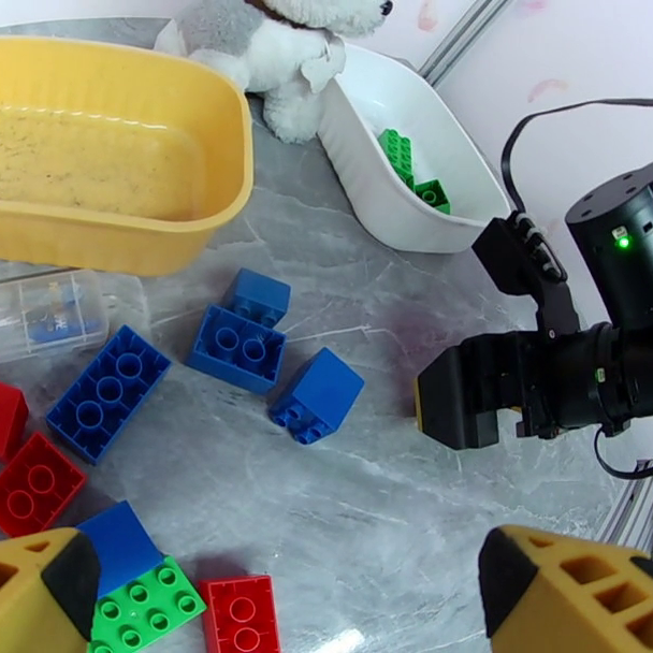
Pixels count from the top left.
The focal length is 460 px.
Determine which of the green plate near (148, 608) and the white tub near (378, 209) is closer to the gripper's fingertips and name it.
the green plate

in the image, relative to the green plate near (148, 608), is the plush toy near (273, 48) left or right?
right

To place the white tub near (378, 209) at the plush toy near (273, 48), would a person move it down or up in the picture?
up

The plush toy near (273, 48) is where the green plate near (148, 608) needs to go. Does it have to move closer to the camera or farther from the camera?
farther

